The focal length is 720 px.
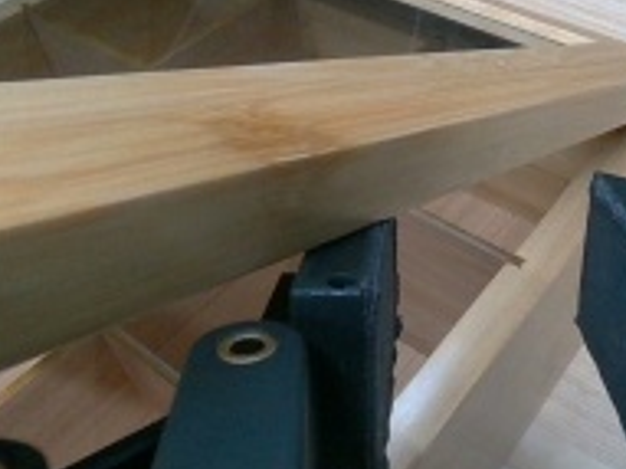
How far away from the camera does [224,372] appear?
0.219 feet

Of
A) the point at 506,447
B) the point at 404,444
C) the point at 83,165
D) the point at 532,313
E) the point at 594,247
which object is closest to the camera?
the point at 83,165

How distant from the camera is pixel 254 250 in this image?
79 mm

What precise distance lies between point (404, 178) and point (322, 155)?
0.017 meters

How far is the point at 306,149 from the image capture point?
3.15 inches

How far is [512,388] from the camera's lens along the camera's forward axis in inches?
6.94

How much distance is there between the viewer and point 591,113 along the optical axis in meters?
0.160

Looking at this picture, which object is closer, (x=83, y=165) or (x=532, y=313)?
(x=83, y=165)

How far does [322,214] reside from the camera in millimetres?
84

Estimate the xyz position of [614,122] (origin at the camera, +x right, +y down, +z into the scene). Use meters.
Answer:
(0.079, -0.029, 0.176)

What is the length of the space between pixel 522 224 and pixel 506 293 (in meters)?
0.104

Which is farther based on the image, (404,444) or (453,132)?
(404,444)

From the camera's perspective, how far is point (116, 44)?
0.981ft

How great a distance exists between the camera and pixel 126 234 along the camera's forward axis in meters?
0.067

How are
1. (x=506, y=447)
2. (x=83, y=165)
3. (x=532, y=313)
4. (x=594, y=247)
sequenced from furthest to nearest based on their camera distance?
(x=506, y=447)
(x=532, y=313)
(x=594, y=247)
(x=83, y=165)

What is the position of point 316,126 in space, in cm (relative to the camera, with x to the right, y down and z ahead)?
(0.1, -1.3, 8.6)

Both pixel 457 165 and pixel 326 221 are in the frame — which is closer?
pixel 326 221

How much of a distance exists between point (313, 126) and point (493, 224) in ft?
0.617

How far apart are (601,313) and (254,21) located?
234 mm

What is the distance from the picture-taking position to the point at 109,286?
0.068 meters

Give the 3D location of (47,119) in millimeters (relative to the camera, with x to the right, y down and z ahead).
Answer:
(-26, -12, 76)

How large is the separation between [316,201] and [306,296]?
13 mm

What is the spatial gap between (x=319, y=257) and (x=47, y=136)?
31mm
